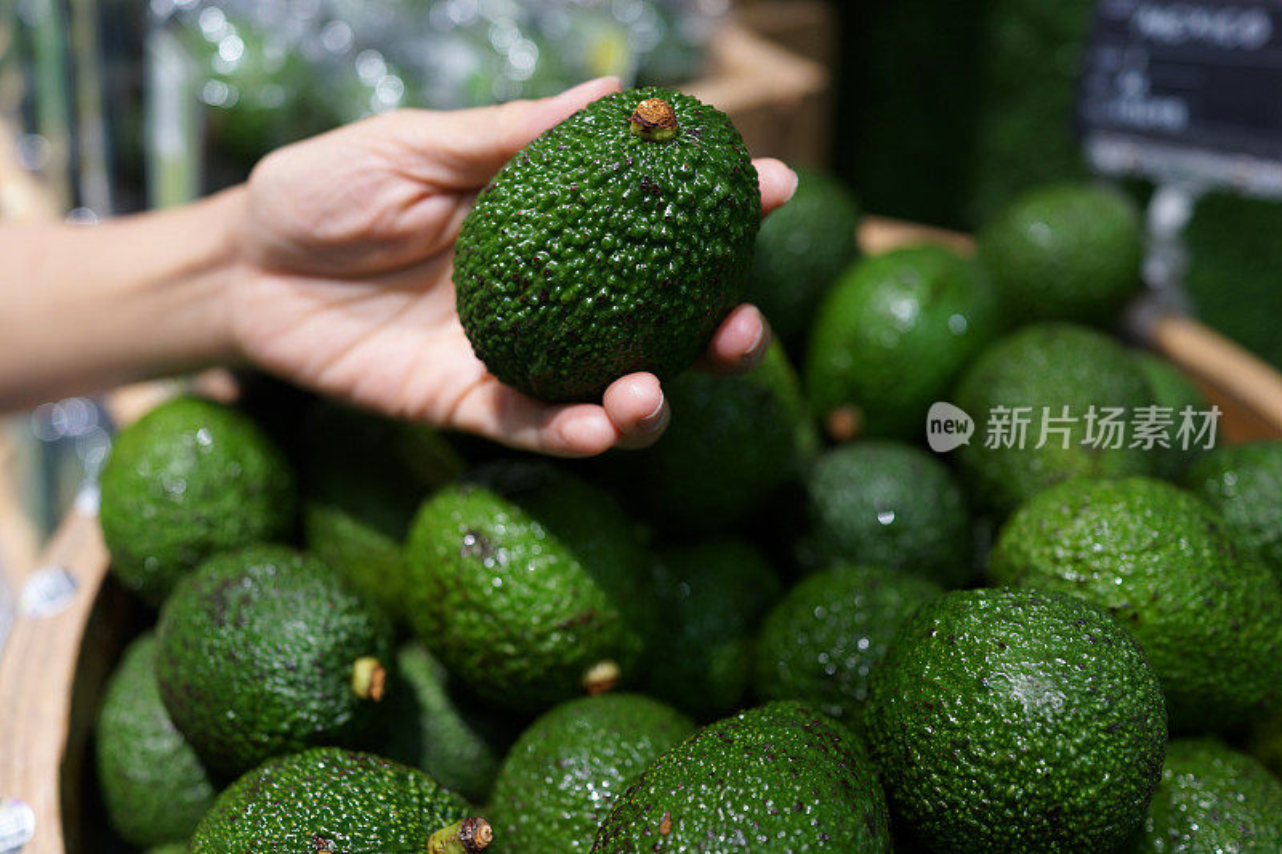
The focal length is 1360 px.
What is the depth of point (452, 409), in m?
0.438
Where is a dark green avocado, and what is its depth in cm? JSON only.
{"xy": [608, 245], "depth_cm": 35.6}
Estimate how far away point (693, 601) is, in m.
0.440
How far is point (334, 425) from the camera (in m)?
0.491
